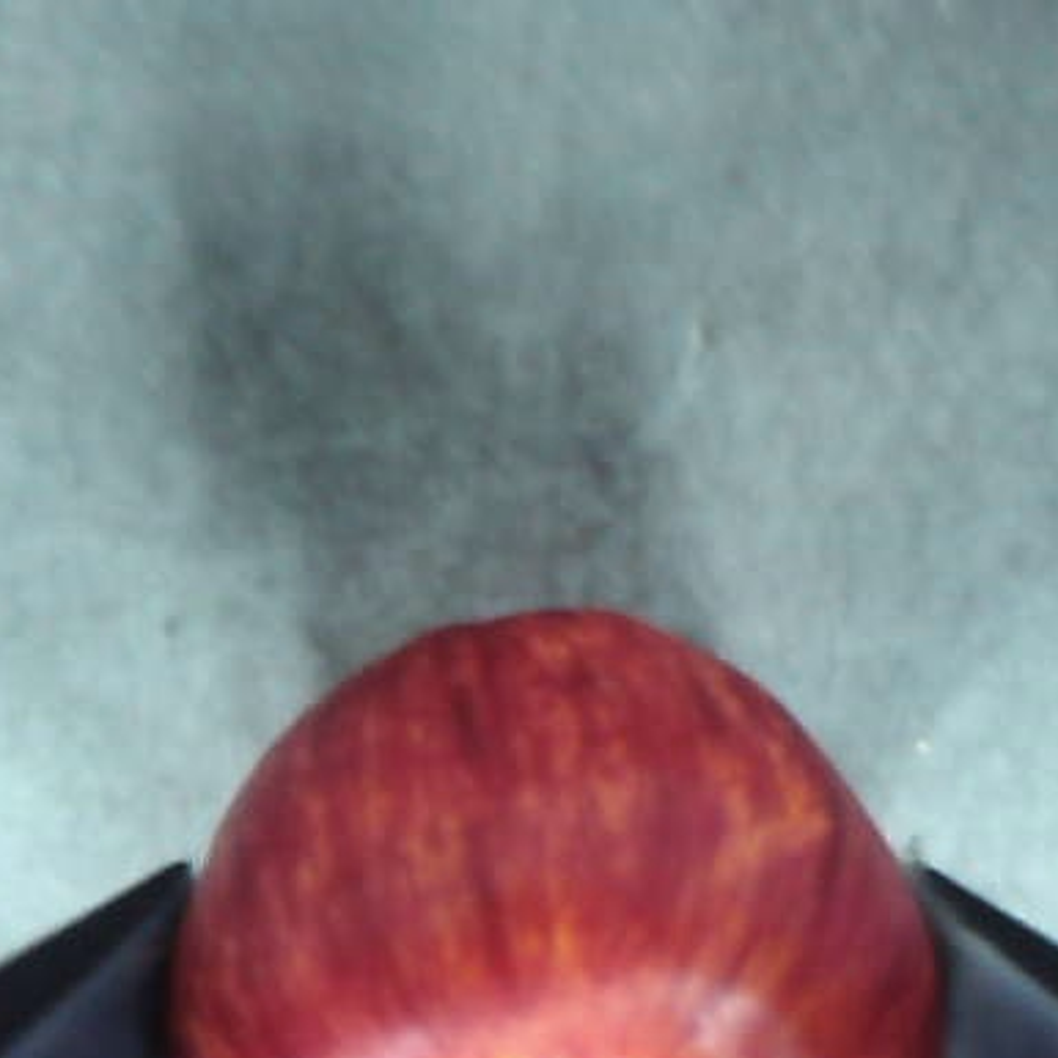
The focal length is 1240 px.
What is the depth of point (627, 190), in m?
0.136
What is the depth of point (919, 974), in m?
0.106
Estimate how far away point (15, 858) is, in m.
0.163
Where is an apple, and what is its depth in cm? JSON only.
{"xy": [553, 932], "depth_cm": 9.1}
